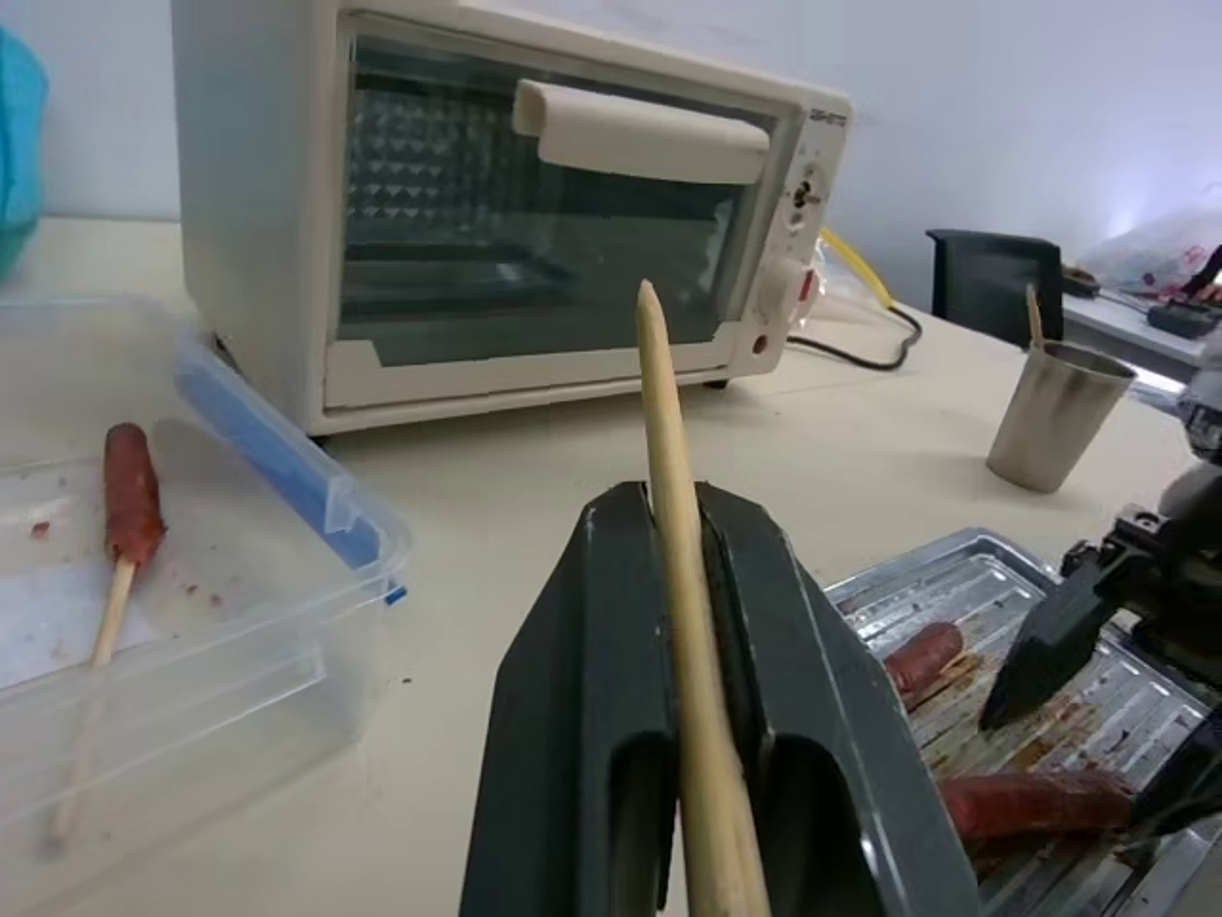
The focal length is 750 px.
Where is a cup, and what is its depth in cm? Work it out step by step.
Pixel: (1072, 386)
Edges: (1013, 396), (1093, 436)
Apparent span = √((1093 - 1013)² + (436 - 396)²) = 89 px
Real span ≈ 5.6 cm
Distance from the camera = focal length × real span / apparent span = 750 × 5.6 / 89 = 47.2 cm
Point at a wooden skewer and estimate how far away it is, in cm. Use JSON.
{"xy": [718, 830], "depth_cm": 5.8}
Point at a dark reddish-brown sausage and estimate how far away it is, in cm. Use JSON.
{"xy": [134, 501], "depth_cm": 26.8}
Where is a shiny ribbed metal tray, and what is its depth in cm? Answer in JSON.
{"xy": [1121, 715], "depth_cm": 29.6}
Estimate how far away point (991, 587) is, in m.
0.357
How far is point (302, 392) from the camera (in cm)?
32.2
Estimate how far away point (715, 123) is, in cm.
34.6
